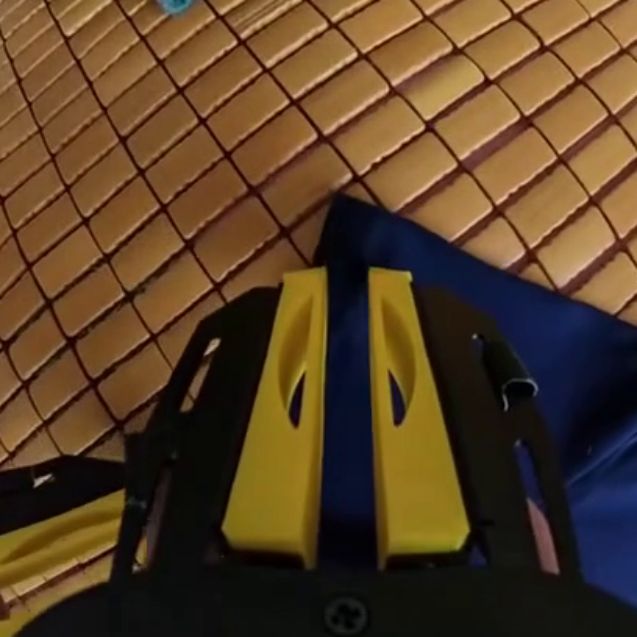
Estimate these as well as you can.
what's the real distance the point at 7,459 to the point at 147,116
(in inches)
8.1 in
Taking 13 in as the threshold, is the point at 166,117 beyond it from the camera?
no
Guess how far the point at 147,116 is from the lens. (in inches)
7.9 in
What distance separates the point at 7,459 from the camera? (in inches)
8.3 in
How far off is the point at 156,17 from whoever took this picture? (in inches)
7.8 in
